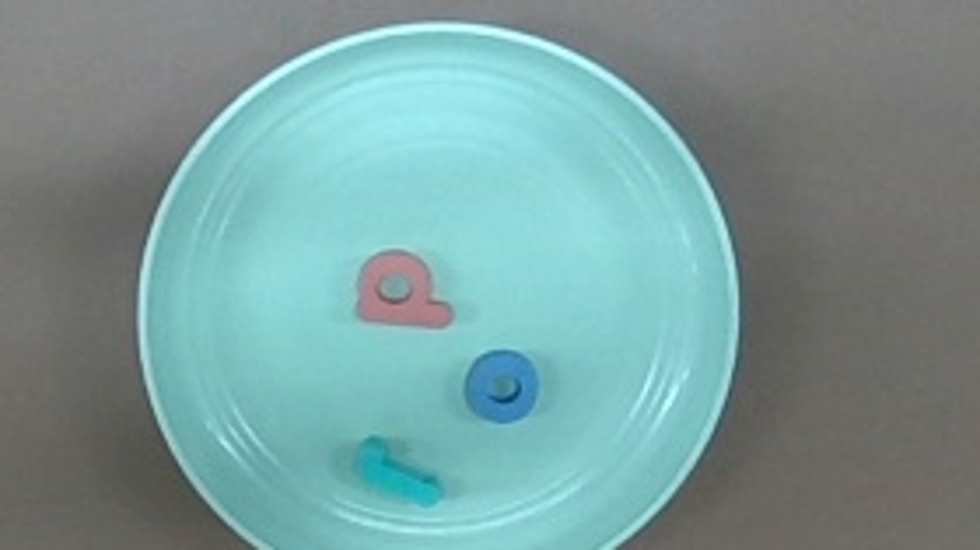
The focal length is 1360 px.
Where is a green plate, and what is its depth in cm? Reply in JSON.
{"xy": [460, 145], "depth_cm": 45.2}
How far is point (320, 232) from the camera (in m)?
0.459
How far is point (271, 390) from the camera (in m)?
0.471
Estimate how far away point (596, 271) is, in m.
0.461
